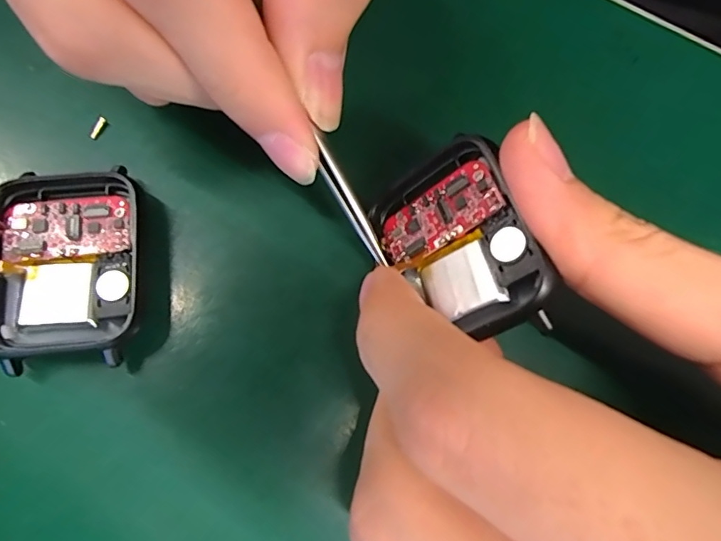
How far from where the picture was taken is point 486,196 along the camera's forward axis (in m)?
0.103

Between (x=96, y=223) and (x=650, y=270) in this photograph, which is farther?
(x=96, y=223)

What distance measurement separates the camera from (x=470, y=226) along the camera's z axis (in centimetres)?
10.5

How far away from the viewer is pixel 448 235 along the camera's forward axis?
10.8 centimetres

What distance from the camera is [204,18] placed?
0.276ft

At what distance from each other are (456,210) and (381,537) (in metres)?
0.067

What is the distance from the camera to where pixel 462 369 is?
63 mm

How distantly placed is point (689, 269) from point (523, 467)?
5.1 cm

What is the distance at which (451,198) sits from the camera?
108 mm

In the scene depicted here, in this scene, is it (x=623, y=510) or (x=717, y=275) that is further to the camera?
(x=717, y=275)

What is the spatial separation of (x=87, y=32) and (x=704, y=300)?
0.117 m

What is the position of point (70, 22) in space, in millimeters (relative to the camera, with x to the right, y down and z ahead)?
(-51, -44, 82)

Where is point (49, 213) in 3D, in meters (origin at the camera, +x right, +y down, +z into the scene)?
(-0.076, -0.014, 0.112)

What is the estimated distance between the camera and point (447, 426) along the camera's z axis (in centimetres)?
6.0

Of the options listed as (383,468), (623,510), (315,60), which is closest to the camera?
(623,510)

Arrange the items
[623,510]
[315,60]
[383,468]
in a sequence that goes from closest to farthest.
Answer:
[623,510] → [383,468] → [315,60]

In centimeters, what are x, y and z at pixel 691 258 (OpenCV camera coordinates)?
(5.6, -0.2, 8.1)

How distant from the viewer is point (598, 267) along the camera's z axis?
0.083 meters

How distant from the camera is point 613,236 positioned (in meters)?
0.084

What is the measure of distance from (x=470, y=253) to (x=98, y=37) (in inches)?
3.31

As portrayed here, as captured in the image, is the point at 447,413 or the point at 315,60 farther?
the point at 315,60

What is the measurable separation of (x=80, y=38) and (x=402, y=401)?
0.085 metres

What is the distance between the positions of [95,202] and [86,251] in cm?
1.2
